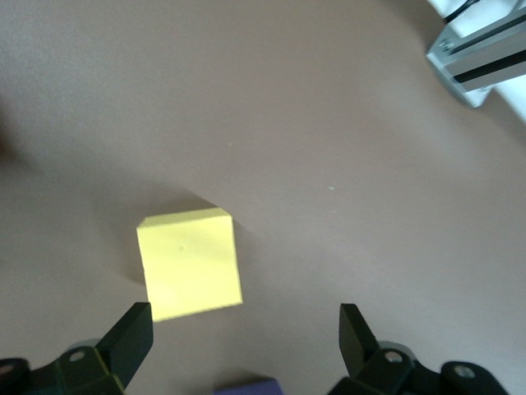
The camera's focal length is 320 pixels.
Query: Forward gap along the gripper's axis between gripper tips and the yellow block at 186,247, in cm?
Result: Approximately 4.5cm.
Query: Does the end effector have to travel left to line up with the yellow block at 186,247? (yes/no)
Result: Yes.
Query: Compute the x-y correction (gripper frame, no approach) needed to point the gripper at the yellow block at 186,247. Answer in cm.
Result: Left 4.1cm, up 2.9cm.
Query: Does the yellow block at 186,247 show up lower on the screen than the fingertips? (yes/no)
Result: No.
